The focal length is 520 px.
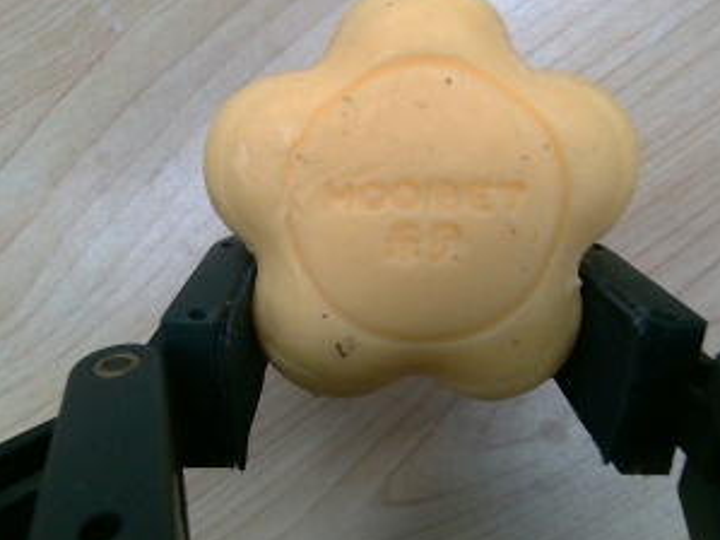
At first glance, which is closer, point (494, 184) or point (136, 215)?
point (494, 184)

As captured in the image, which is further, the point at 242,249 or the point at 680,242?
the point at 680,242

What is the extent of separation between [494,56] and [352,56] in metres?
0.017

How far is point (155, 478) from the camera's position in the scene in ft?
0.167

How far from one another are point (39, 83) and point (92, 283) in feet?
0.169

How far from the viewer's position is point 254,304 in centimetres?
7.5

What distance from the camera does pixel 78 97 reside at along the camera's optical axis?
12.7 cm

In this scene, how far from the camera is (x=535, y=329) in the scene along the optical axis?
0.218ft

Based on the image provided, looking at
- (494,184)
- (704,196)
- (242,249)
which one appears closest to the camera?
(494,184)

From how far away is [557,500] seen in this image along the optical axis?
0.128 metres

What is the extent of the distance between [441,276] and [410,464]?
8.1 centimetres

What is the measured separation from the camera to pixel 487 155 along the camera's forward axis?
0.060 meters

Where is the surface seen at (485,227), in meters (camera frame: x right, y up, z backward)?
(0.015, 0.005, -0.062)

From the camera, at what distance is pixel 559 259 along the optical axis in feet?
0.213

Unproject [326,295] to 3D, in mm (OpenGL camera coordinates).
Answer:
(-4, -3, -65)

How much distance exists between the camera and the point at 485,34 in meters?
0.062

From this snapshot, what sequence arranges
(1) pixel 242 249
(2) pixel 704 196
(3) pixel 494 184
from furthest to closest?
(2) pixel 704 196
(1) pixel 242 249
(3) pixel 494 184

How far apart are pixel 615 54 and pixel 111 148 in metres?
0.122

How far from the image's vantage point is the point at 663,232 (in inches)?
4.83

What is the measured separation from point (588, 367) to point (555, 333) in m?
0.013

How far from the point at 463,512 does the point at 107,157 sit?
124mm

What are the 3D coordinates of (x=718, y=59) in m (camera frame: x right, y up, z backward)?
(0.082, 0.048, -0.120)

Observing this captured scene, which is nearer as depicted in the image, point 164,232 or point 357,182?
point 357,182
